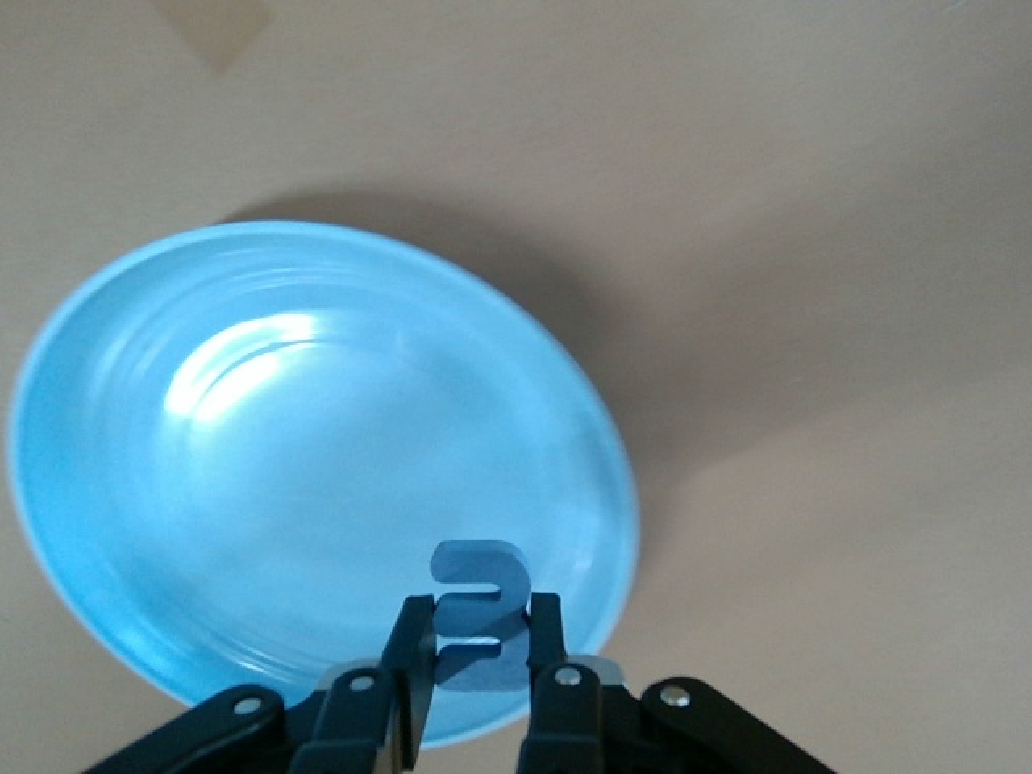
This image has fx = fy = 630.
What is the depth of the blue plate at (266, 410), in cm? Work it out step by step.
Actual size: about 18.7 cm
Edges: (18, 503), (602, 406)
Size in the image = sqrt((602 - 18)^2 + (503 - 406)^2) = 592 px
Depth = focal length * actual size / size in the image = 630 * 18.7 / 592 = 19.9 cm
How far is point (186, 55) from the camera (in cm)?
16.8
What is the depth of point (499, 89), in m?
0.168
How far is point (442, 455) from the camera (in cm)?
20.6
